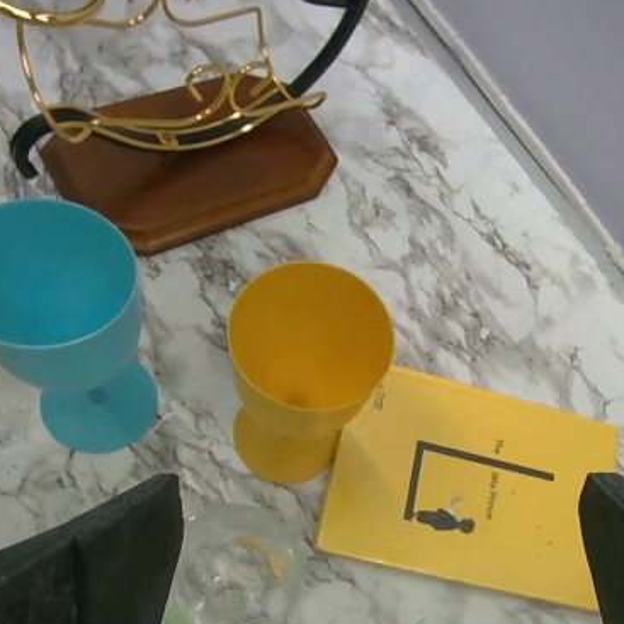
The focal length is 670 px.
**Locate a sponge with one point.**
I can't answer that: there isn't a sponge in the photo.

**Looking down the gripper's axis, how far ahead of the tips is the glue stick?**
I can't see the glue stick here.

